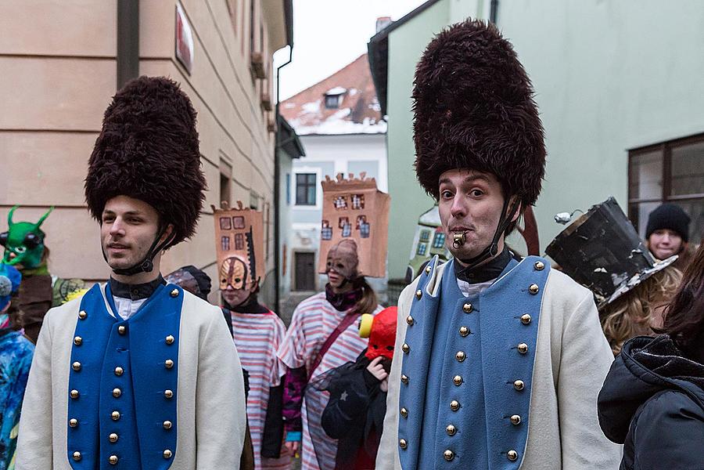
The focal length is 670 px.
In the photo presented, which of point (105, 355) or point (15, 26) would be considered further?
point (15, 26)

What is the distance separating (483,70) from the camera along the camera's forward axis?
7.26 ft

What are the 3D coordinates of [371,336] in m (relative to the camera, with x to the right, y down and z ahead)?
(0.08, 0.45, 2.98)

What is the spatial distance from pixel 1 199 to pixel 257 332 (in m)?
2.18

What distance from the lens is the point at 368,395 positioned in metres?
3.04

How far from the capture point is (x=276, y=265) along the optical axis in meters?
17.8

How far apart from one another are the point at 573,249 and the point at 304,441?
1.87 metres

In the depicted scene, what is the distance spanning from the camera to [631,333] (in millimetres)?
3033

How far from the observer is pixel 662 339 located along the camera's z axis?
1483 mm

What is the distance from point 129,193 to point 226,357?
2.26ft

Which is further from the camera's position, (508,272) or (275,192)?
(275,192)

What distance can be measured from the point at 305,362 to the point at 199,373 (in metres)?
1.60

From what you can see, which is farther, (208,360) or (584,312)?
(208,360)

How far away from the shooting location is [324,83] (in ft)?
116

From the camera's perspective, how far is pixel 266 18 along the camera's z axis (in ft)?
50.8

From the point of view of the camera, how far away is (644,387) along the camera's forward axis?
1.38 metres

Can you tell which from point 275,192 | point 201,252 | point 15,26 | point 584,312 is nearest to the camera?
point 584,312

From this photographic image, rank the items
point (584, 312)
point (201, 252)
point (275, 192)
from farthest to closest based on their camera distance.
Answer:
point (275, 192)
point (201, 252)
point (584, 312)

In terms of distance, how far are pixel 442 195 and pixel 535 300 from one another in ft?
1.54

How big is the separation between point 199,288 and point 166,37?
1979mm

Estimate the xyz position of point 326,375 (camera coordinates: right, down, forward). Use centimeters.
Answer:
(-13, 71, 341)

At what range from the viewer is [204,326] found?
2379mm

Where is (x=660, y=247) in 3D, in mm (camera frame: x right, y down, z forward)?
(1930, 81, 4199)
